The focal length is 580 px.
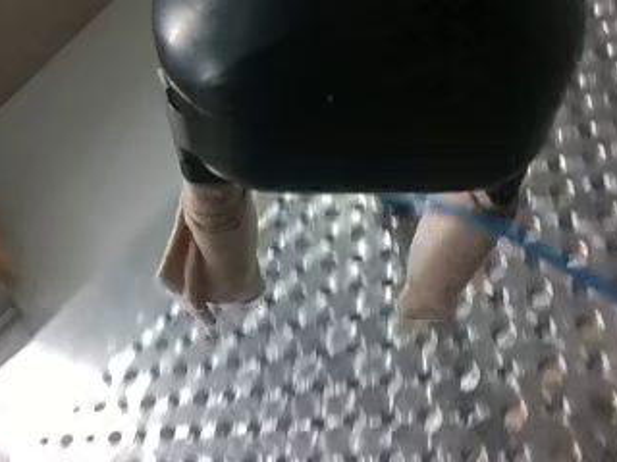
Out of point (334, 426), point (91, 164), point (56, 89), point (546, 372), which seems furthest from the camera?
point (56, 89)

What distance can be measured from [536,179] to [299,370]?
12.4 cm

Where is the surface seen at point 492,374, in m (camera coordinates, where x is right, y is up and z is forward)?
(0.065, -0.051, 0.206)

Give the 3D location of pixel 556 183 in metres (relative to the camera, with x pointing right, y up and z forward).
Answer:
(0.099, 0.019, 0.238)

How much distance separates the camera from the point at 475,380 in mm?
207

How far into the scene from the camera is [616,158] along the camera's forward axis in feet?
0.762

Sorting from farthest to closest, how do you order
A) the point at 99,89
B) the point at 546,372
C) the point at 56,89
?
the point at 56,89 > the point at 99,89 > the point at 546,372

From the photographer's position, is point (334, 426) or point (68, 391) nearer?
point (334, 426)

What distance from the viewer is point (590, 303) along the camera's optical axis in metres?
0.205

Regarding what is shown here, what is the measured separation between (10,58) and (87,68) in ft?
1.151

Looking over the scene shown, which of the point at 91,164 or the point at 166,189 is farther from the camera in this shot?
the point at 91,164

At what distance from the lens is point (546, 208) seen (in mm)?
233

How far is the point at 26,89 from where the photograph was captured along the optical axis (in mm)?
2141

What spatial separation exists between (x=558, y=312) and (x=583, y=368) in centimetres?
2.2

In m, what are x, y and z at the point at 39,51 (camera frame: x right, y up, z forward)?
(-0.996, 0.667, 2.192)

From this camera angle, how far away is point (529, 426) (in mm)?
192

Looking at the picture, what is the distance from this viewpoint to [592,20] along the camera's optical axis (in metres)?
0.278

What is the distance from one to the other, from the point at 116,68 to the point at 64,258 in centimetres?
75.5

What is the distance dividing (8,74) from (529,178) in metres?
2.319

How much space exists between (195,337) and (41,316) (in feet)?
4.147

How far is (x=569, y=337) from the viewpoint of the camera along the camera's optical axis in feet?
0.662

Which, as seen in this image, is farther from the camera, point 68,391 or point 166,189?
point 166,189

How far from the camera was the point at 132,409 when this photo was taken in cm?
26.3
